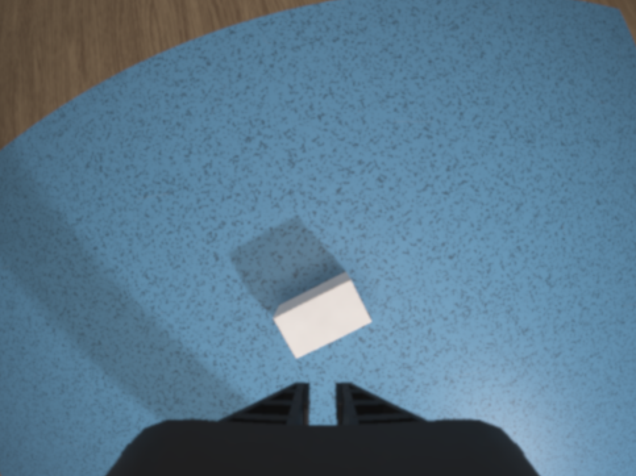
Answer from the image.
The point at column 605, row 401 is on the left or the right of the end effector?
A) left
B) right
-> B)
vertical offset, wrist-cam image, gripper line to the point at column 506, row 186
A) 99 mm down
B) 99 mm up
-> B)
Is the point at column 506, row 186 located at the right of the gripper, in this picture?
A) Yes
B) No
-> A)
